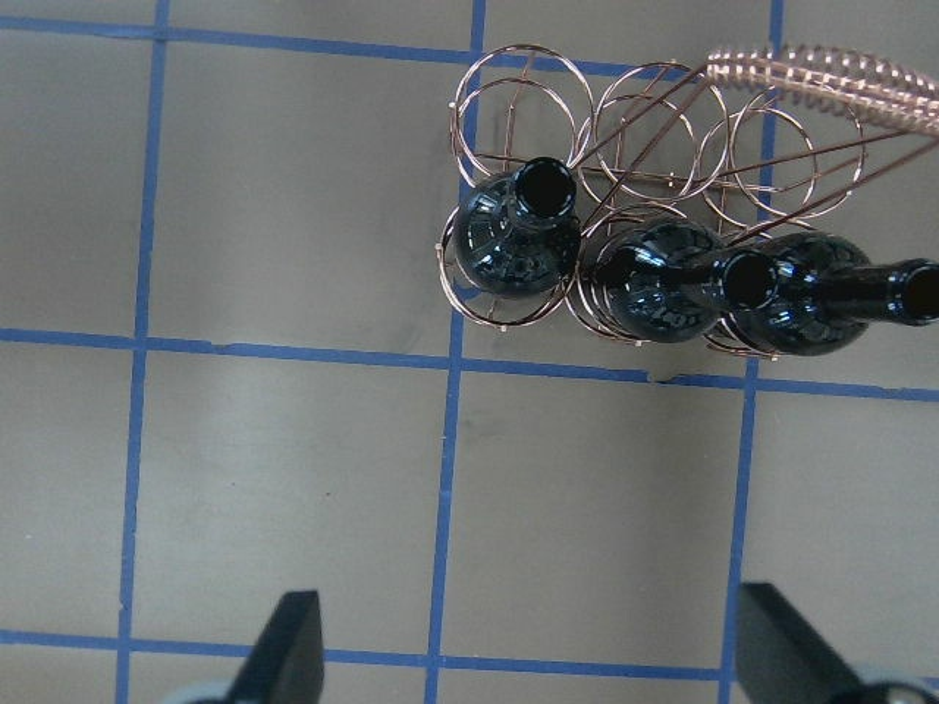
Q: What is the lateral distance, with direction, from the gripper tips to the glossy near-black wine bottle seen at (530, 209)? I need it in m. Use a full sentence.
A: The TCP must translate sideways to align with the glossy near-black wine bottle seen at (530, 209), by 0.011 m to the right.
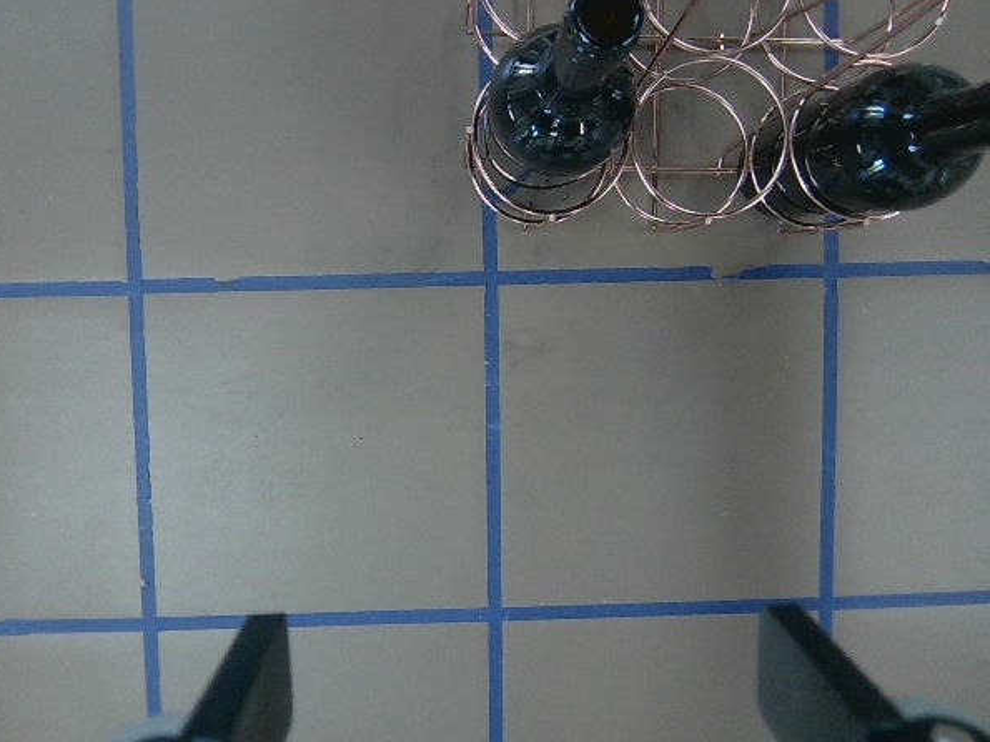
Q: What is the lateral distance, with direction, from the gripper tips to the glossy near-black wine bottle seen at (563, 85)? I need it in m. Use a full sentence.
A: The TCP must translate sideways to align with the glossy near-black wine bottle seen at (563, 85), by 0.031 m to the right.
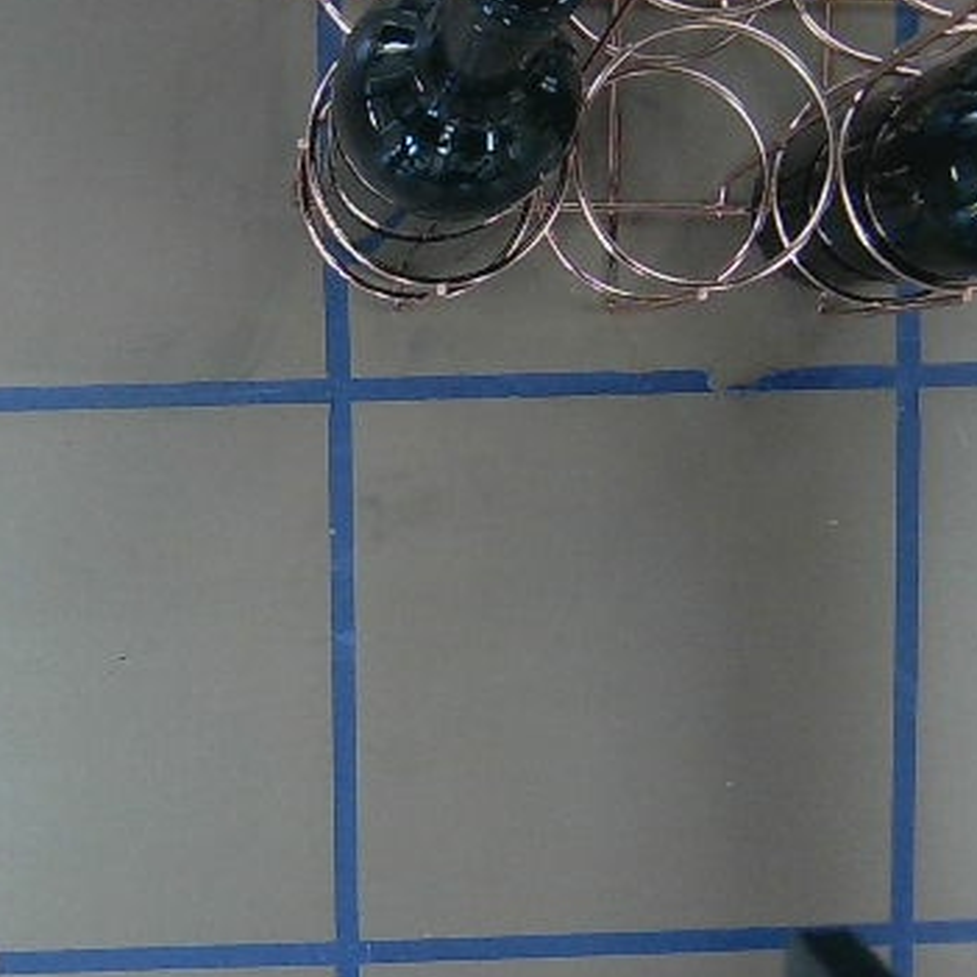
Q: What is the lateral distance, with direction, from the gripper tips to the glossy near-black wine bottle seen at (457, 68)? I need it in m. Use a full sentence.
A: The TCP must translate sideways to align with the glossy near-black wine bottle seen at (457, 68), by 0.031 m to the right.
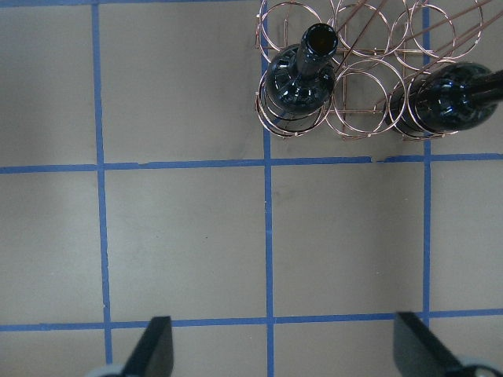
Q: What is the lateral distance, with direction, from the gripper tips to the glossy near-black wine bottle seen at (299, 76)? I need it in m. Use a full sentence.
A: The TCP must translate sideways to align with the glossy near-black wine bottle seen at (299, 76), by 0.031 m to the right.
